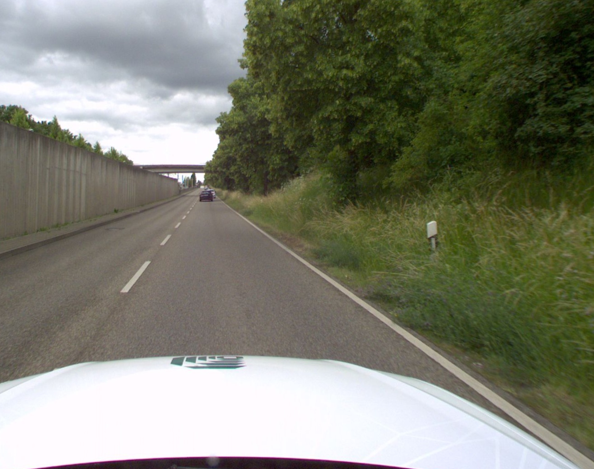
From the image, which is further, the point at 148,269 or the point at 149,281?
the point at 148,269

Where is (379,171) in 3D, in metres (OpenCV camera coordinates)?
(2.63, -2.18, 15.99)

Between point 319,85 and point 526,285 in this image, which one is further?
point 319,85

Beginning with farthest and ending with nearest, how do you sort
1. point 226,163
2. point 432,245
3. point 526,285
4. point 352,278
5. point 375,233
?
point 226,163 → point 375,233 → point 352,278 → point 432,245 → point 526,285

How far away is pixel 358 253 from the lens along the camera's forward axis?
896 cm

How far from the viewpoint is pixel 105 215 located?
76.9ft

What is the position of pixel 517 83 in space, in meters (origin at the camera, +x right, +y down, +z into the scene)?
(3.11, -2.22, 7.18)

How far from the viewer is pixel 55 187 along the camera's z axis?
601 inches

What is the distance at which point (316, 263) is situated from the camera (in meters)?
9.54

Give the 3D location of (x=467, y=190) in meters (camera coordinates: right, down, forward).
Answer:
(3.17, -0.90, 9.55)

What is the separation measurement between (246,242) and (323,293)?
647cm

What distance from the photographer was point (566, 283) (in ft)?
15.7

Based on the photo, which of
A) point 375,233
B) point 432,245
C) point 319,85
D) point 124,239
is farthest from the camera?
point 124,239

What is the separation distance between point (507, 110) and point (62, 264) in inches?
358

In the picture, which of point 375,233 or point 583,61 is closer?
point 583,61

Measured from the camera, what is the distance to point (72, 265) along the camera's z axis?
8.73m

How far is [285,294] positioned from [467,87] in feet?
17.9

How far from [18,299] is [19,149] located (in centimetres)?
833

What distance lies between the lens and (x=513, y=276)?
5.61 m

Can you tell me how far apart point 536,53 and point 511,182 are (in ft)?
6.52

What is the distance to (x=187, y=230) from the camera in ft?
54.8

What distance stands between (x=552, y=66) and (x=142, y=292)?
692 centimetres

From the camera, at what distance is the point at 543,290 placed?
194 inches
